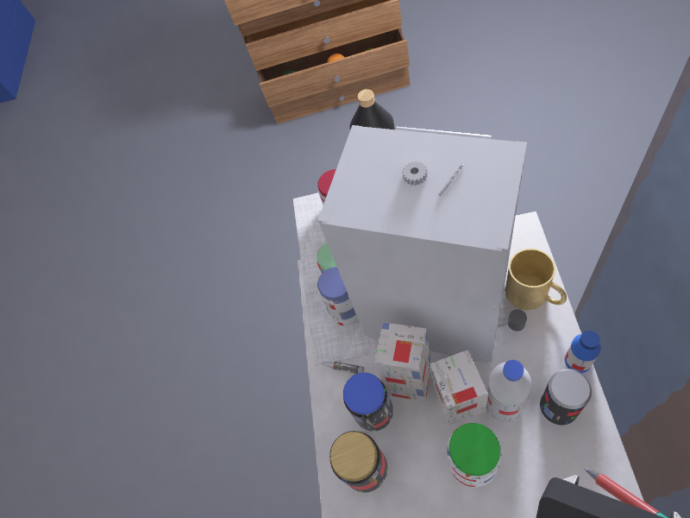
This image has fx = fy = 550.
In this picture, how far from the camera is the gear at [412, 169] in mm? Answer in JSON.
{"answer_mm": 757}
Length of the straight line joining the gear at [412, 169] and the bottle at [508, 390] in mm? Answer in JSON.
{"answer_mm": 380}
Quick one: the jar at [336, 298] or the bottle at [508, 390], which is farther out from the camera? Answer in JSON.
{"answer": "jar"}
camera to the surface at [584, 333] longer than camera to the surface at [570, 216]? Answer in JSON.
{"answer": false}
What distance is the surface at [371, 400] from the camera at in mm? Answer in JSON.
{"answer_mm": 923}
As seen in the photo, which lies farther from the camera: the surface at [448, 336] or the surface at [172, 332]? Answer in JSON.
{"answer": "surface at [172, 332]"}
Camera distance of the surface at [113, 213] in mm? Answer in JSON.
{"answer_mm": 2428}
